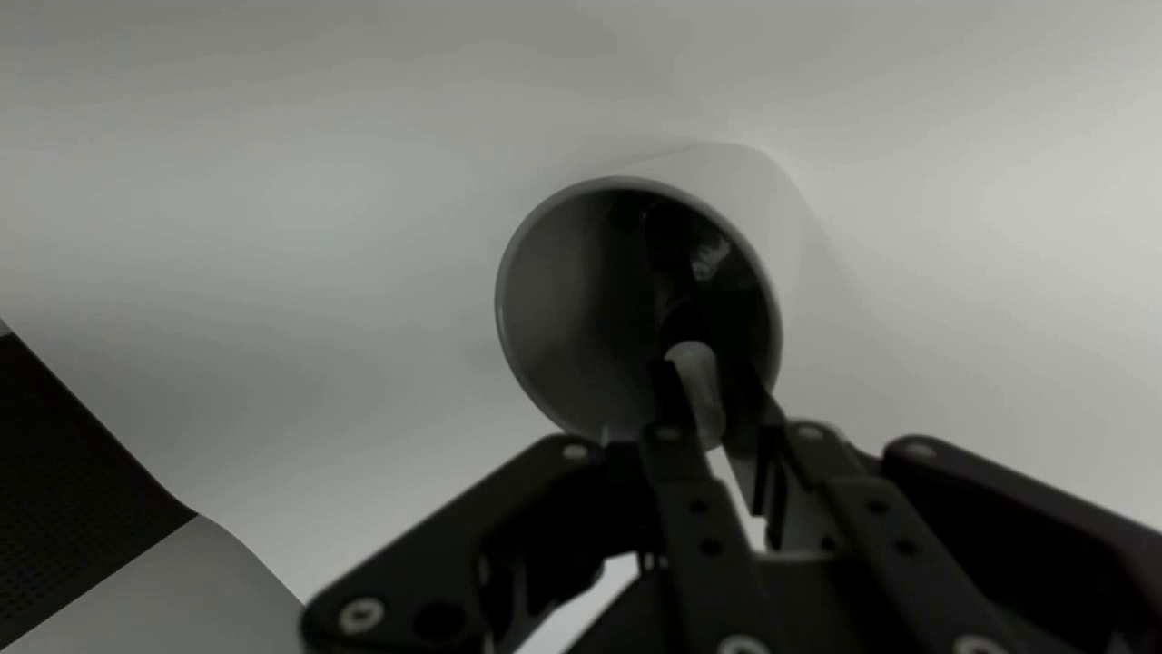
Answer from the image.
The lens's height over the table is 29.6 centimetres.
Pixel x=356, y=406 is 0.0 centimetres above the table.
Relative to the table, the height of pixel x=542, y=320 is 12.4 centimetres.
